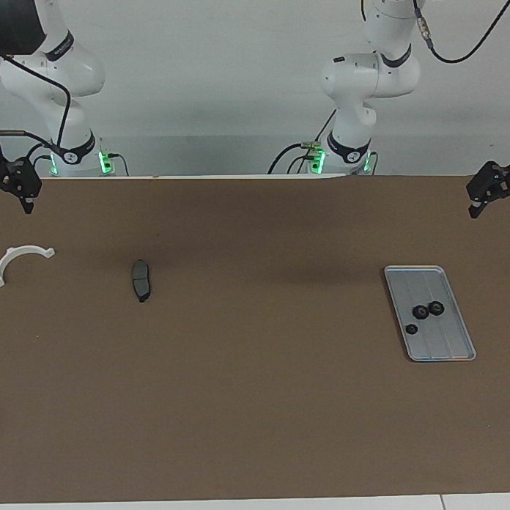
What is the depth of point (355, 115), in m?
1.202
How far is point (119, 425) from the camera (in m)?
0.851
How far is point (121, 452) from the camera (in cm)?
82.3
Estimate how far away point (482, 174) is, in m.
0.665
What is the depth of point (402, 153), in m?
2.028
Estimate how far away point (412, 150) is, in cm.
201.9
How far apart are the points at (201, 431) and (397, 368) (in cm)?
42.0
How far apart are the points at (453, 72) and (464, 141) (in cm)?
39.0
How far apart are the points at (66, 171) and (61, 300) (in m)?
0.487
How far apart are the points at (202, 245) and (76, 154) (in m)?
0.479
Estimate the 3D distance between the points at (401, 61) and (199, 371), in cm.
86.1
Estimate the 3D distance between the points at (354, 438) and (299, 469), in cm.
12.2
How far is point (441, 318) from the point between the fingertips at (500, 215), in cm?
33.1
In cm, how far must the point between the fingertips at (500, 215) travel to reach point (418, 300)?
33.1
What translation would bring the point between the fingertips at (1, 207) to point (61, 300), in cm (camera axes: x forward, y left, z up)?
28.4, 0.0, -17.4
